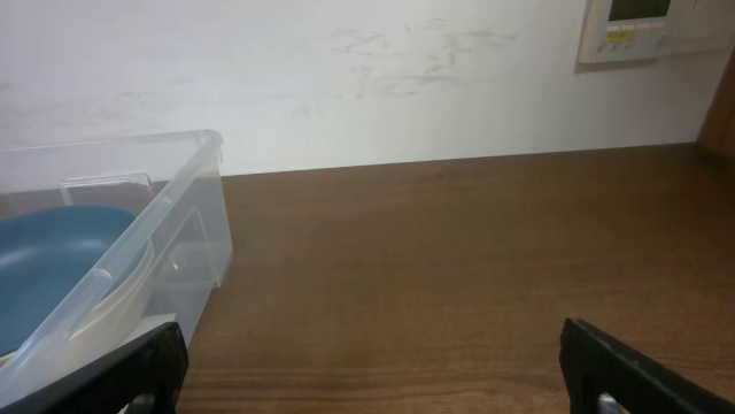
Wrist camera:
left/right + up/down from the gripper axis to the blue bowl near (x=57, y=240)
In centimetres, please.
Aligning the claw with the blue bowl near (x=57, y=240) in the tool frame takes 31.8 centimetres to the left and 12.0 centimetres down.
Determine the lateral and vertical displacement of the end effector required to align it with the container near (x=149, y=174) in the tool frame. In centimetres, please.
To line the gripper up with the container near (x=149, y=174) in its own frame, it should move 23.1 centimetres to the left and 6.2 centimetres down.
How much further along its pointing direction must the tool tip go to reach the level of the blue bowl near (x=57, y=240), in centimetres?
The approach depth from the fingertips to the blue bowl near (x=57, y=240) is about 25.7 centimetres.
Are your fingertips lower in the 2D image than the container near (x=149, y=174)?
Yes.
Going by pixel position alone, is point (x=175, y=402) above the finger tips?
No.
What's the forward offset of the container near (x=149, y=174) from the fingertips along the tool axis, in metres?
The container near (x=149, y=174) lies ahead of the gripper tips, along the gripper axis, by 0.301 metres.
